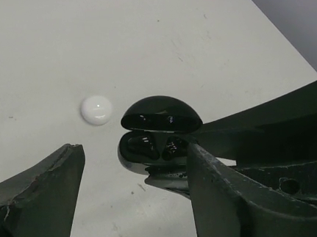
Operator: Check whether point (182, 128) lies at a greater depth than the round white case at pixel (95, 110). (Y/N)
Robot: N
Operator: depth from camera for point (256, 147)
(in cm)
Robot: It's 19.6 cm away.
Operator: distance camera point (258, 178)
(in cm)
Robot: Close to 16.4 cm.
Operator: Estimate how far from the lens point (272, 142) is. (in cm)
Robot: Roughly 19.0 cm from the viewpoint.
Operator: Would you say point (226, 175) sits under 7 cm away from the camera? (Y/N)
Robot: N
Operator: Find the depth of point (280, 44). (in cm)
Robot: It's roughly 67.6 cm from the lens.
